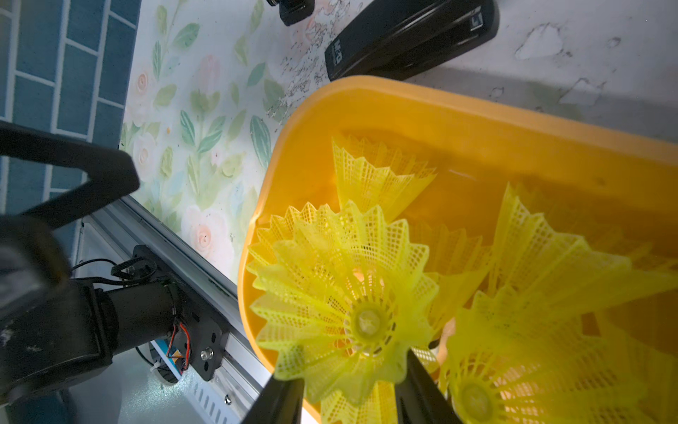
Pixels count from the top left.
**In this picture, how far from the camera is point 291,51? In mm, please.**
Approximately 218 millimetres.

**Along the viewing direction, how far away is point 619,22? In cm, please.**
Approximately 12.2 centimetres.

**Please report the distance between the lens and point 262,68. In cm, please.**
Approximately 23.5 centimetres.

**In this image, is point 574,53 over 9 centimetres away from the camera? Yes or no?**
Yes.

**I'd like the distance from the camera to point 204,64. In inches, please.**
Approximately 10.8 inches.

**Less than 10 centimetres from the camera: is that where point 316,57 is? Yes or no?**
No.

